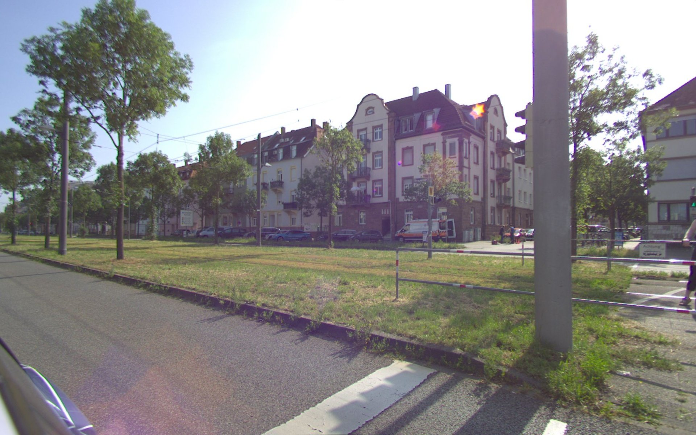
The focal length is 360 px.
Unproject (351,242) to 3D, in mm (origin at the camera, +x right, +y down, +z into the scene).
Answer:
(763, 2266, 32270)

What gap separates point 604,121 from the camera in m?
12.6

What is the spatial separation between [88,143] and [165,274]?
56.8 ft

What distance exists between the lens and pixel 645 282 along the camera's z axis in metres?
8.52

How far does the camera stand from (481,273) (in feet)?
33.5

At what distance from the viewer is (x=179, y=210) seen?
65.2 m

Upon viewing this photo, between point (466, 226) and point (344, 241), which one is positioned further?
point (466, 226)

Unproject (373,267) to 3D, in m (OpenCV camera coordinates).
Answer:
(1.03, 1.65, 11.95)

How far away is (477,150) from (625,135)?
30.5 metres

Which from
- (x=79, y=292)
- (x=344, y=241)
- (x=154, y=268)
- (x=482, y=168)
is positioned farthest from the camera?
(x=482, y=168)

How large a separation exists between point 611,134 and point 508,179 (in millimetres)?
34486

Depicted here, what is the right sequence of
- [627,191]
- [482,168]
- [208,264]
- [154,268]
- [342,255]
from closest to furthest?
[154,268] < [208,264] < [342,255] < [627,191] < [482,168]

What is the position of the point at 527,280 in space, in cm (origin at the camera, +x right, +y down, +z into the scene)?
(446, 151, 871)

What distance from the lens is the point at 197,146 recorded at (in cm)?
3019

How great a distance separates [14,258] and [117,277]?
1357 centimetres

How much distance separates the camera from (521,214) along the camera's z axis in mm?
53315

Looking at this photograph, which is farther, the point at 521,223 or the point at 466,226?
the point at 521,223

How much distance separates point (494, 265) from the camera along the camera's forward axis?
493 inches

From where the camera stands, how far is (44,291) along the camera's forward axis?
8.26m

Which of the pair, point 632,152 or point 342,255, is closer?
point 342,255

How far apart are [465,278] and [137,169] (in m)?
37.6

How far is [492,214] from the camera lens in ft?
146

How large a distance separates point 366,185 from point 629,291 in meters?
38.8
